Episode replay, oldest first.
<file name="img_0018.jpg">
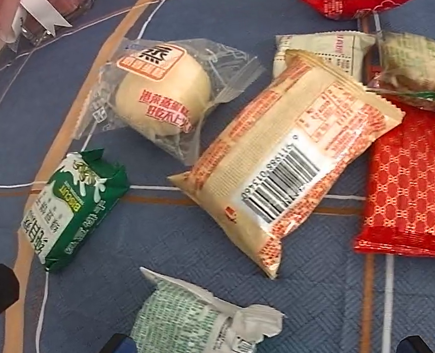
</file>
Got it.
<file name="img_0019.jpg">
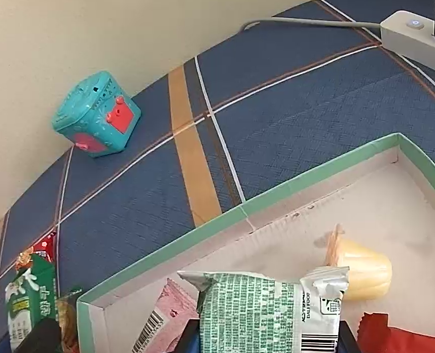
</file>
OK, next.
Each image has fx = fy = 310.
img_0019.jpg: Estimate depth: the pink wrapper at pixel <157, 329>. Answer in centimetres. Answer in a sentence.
The pink wrapper at pixel <157, 329> sits about 17.7 centimeters away.
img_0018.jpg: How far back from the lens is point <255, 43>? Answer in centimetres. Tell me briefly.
Looks like 21.2 centimeters.
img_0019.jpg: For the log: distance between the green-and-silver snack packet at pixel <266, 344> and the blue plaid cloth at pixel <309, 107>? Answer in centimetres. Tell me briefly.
roughly 22.5 centimeters
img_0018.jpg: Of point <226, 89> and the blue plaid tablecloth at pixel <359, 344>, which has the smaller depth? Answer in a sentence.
The blue plaid tablecloth at pixel <359, 344> is closer to the camera.
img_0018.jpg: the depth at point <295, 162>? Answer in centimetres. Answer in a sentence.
That's 12.3 centimeters.
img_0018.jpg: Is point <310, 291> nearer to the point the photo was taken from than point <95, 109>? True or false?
True.
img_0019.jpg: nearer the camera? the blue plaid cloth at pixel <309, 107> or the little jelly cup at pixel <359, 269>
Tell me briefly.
Should be the little jelly cup.
